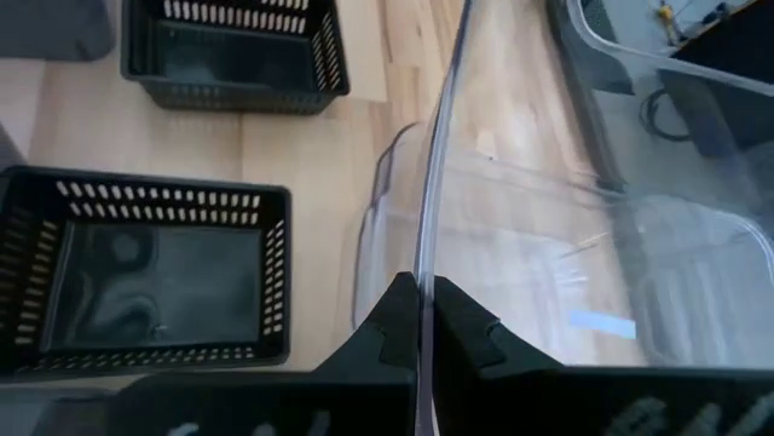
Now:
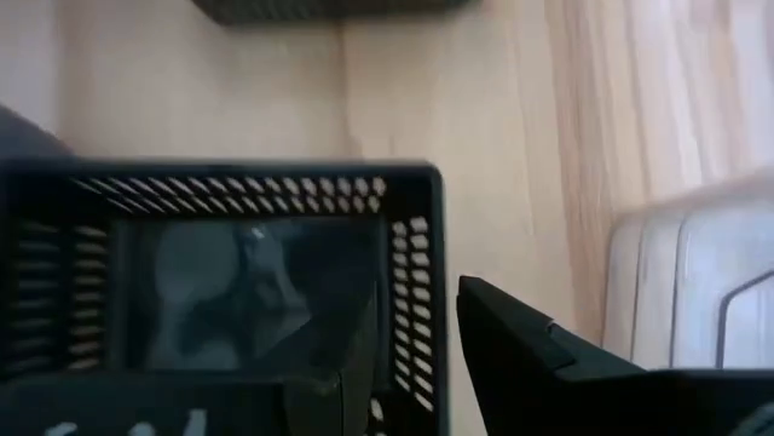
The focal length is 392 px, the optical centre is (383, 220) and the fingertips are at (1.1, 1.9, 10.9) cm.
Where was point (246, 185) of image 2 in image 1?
[171, 196]
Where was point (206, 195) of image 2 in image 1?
[142, 202]
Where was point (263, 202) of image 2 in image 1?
[179, 211]
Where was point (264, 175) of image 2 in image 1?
[185, 187]
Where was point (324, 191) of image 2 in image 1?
[220, 203]
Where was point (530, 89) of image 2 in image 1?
[359, 161]
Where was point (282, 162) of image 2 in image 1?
[198, 180]
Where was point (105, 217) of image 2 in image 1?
[64, 217]
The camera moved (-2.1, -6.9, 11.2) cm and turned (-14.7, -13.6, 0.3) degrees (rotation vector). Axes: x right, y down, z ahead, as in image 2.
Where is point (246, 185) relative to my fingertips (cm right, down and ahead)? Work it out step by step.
Match in image 1: (171, 196)
Lens distortion: small
Without the rotation = (171, 196) rotated by (14.7, 13.6, -0.3) degrees = (273, 99)
Parallax in y = 99 - 185 = -86 px
Pixels from centre = 99 - 220 = -121 px
Depth = (focal length * move down - pixels from centre * move ahead) / parallax = (392 * (-6.9) - (-121) * 11.2) / (-86) = (-2704.8 - (-1355.2)) / (-86) = -1349.6 / (-86) = 15.7 cm
Right of the camera = (x - centre x) * depth / focal length = (246 - 383) * 15.7 / 392 = -5.5 cm
Down from the camera = (y - centre y) * depth / focal length = (185 - 220) * 15.7 / 392 = -1.4 cm
Offset = (right, down, depth) - fingertips = (-5.5, -1.4, 15.7) - (1.1, 1.9, 10.9) = (-6.6, -3.3, 4.8) cm
Is that point where the fingertips would close? no
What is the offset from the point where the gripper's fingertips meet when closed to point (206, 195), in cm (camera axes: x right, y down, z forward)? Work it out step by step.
Match in image 1: (142, 202)
Lens distortion: small
Without the rotation = (142, 202) rotated by (14.7, 13.6, -0.3) degrees = (249, 106)
Parallax in y = 106 - 195 = -89 px
Pixels from centre = 106 - 220 = -114 px
Depth = (focal length * move down - pixels from centre * move ahead) / parallax = (392 * (-6.9) - (-114) * 11.2) / (-89) = (-2704.8 - (-1276.8)) / (-89) = -1428 / (-89) = 16.0 cm
Right of the camera = (x - centre x) * depth / focal length = (206 - 383) * 16.0 / 392 = -7.2 cm
Down from the camera = (y - centre y) * depth / focal length = (195 - 220) * 16.0 / 392 = -1.0 cm
Offset = (right, down, depth) - fingertips = (-7.2, -1.0, 16.0) - (1.1, 1.9, 10.9) = (-8.3, -2.9, 5.1) cm
Is that point where the fingertips would close? no
